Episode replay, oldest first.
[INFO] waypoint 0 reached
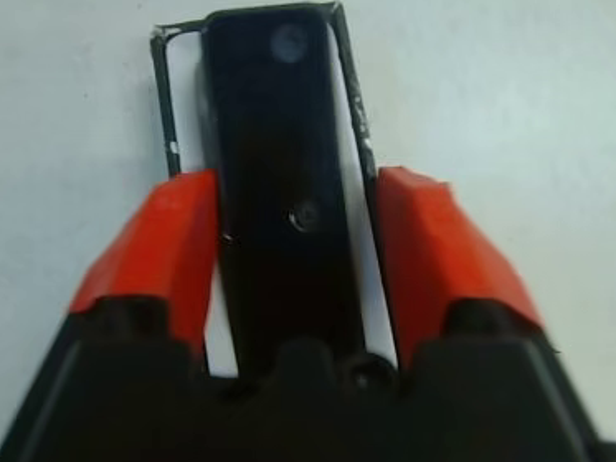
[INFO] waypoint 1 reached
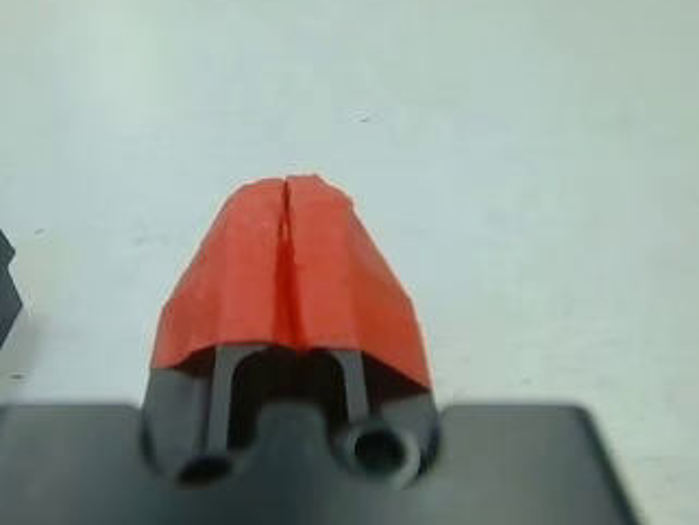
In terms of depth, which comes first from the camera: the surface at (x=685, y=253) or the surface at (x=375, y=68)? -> The surface at (x=685, y=253)
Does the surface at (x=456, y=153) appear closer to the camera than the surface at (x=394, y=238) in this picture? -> No
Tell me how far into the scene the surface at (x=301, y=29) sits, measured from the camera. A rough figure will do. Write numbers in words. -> Forty-one centimetres
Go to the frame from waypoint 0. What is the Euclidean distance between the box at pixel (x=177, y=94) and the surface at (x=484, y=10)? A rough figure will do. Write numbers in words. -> Ten centimetres
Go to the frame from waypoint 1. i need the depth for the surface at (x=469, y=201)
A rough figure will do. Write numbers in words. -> Twenty-five centimetres
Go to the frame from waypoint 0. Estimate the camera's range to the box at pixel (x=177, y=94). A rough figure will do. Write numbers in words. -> Thirteen centimetres
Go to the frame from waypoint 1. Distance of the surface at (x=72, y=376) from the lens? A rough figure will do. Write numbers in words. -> Nineteen centimetres
